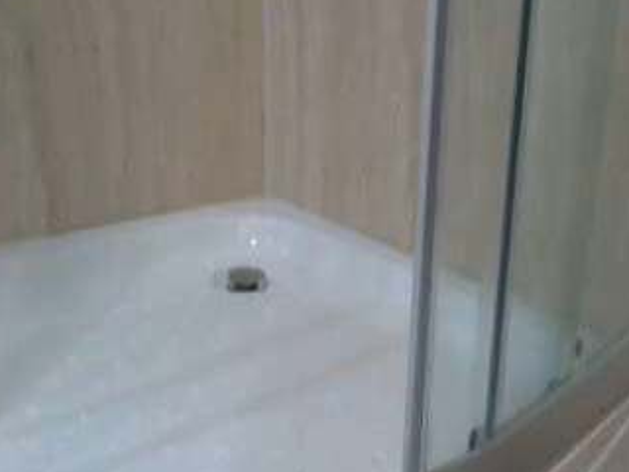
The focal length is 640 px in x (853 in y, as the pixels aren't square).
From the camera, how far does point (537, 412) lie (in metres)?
0.544

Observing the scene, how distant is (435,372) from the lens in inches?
17.52

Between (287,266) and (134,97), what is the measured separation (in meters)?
0.313

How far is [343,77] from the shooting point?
1.067 metres

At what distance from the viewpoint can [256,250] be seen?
3.630 feet

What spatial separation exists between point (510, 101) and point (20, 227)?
83.6 centimetres

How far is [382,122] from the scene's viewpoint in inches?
39.87

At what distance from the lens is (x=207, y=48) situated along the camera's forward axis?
114.3 cm

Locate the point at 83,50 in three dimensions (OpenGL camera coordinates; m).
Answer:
(-0.335, 0.205, -1.036)

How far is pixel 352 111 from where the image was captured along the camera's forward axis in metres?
1.057

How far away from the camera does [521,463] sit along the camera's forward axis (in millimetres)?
545

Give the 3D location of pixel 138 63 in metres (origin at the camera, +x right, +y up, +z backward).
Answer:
(-0.270, 0.202, -1.087)

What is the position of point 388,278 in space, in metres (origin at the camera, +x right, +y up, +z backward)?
(0.118, -0.049, -0.995)

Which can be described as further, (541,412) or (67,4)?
(67,4)

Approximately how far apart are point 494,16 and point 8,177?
0.822 meters

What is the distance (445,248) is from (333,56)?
0.695 meters

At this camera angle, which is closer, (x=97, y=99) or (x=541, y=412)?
(x=541, y=412)

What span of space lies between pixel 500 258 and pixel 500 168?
0.050m

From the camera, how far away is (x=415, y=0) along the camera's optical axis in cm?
92.4

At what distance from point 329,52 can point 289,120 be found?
5.31 inches
